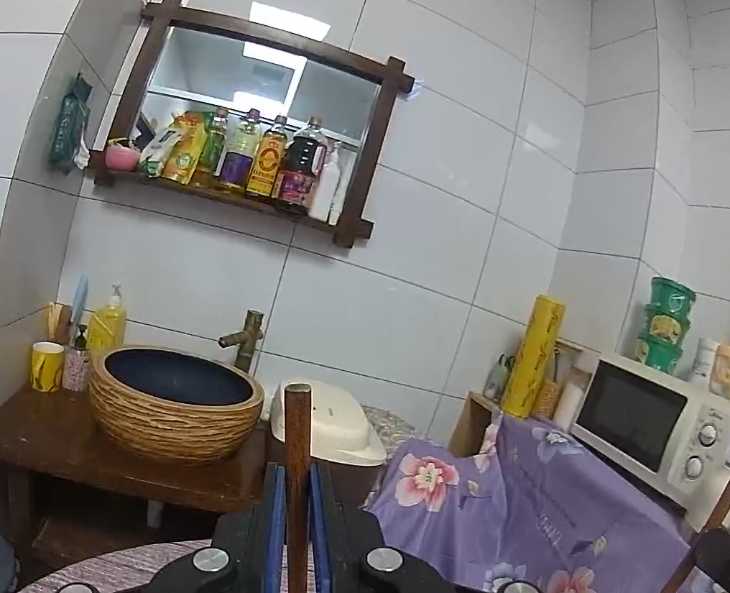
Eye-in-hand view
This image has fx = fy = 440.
Input: Which is the far one, the surface at (x=344, y=409) or the surface at (x=445, y=109)? Answer in JSON.
Output: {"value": "surface at (x=445, y=109)"}
Input: At what distance from the camera does the surface at (x=532, y=133) appear? Use meters. Answer in JSON.
Output: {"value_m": 1.380}
Input: How far off is the surface at (x=516, y=236) from whoever took this picture? Use meters. Answer in JSON.
Output: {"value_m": 1.401}
Input: Of the two, the surface at (x=72, y=389) and the surface at (x=644, y=313), which is closest to the camera? Answer in JSON.
Output: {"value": "surface at (x=72, y=389)"}
Input: How far away does the surface at (x=268, y=184) sit from the point where this was shot? Use meters. Answer in JSON.
Output: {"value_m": 1.050}
Input: What's the length of the vector from the surface at (x=72, y=389) to the surface at (x=268, y=184)? Use meters. Answer in JSON.
Output: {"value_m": 0.704}
